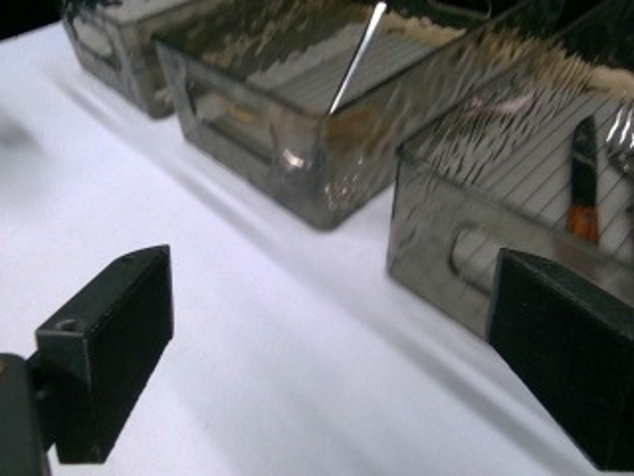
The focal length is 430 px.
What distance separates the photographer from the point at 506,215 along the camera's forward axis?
15.1 cm

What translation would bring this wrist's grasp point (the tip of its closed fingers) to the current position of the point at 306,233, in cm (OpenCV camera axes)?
(-0.7, -0.9, 13.4)

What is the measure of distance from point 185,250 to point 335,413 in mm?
122

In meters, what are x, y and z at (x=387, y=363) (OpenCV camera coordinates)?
(0.030, 0.055, 0.192)

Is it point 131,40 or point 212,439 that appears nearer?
point 212,439

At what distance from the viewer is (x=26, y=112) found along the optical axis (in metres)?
0.359

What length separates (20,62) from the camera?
430 mm

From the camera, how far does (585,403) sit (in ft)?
0.240

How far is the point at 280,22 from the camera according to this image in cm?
33.8

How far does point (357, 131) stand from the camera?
0.215 meters

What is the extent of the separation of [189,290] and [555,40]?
0.783ft

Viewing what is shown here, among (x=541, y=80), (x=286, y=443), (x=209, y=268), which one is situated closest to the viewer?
(x=286, y=443)

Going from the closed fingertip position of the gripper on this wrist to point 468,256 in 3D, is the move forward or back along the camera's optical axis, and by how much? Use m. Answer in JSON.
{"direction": "forward", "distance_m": 0.062}

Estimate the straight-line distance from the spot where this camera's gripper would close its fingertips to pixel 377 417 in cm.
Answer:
9.4

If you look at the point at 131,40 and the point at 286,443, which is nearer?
the point at 286,443

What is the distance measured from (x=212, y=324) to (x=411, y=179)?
11.4 centimetres

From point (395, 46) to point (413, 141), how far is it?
0.872ft

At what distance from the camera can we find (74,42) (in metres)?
0.375

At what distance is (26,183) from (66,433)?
0.290m

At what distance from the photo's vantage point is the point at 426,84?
0.239 m

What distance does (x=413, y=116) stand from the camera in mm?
247

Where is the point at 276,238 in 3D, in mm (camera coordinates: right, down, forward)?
(-24, 1, 245)

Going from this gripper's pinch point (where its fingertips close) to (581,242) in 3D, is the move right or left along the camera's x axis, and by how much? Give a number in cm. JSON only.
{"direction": "right", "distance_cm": 8.0}

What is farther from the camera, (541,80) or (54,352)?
(541,80)

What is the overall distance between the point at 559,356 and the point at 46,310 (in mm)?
230

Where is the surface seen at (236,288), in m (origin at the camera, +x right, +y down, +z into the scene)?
(-0.042, 0.026, 0.221)

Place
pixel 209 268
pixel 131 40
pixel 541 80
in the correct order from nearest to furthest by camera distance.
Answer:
pixel 209 268 → pixel 541 80 → pixel 131 40
